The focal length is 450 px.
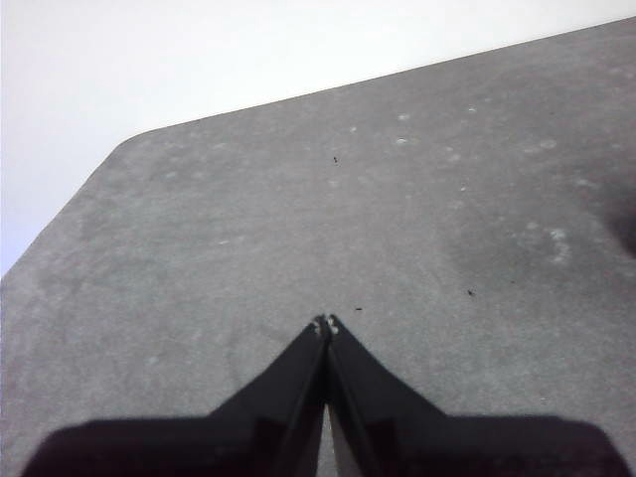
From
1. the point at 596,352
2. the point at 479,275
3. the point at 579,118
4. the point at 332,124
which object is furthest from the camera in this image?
the point at 332,124

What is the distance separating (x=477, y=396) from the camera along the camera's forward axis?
0.764ft

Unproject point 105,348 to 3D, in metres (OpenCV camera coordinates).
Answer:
(-0.158, 0.079, 0.327)

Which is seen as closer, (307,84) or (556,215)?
(556,215)

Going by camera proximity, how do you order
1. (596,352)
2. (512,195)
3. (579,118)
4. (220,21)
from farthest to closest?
(220,21) > (579,118) > (512,195) > (596,352)

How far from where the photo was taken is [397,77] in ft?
2.343

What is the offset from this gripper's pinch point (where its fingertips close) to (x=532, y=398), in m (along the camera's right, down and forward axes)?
(0.102, 0.050, 0.102)

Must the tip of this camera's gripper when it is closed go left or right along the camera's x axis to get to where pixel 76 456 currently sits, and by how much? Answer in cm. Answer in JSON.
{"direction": "left", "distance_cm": 3.0}

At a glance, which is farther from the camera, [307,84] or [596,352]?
[307,84]

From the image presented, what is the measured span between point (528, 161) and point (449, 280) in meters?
0.177

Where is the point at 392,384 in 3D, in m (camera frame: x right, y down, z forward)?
(0.013, 0.029, 0.090)

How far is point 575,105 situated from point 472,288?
31.3 cm

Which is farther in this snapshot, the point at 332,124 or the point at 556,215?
the point at 332,124

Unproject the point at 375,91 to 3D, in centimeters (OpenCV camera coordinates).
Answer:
(7.4, -22.2, 68.0)

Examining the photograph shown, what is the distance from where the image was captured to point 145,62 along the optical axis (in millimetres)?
689

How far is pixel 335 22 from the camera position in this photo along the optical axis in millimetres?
687

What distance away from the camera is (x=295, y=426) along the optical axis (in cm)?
8.3

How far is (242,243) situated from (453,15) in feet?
1.751

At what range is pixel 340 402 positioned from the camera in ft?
0.320

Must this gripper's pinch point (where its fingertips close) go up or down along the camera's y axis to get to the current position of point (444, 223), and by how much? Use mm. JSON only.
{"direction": "up", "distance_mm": 43}

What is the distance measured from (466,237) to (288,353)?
10.42 inches

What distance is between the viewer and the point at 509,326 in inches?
10.42

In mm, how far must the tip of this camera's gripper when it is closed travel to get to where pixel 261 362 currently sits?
172

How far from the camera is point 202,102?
730 mm

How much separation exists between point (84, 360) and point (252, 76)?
52.7 cm

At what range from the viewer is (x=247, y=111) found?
0.738m

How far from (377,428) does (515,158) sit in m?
0.409
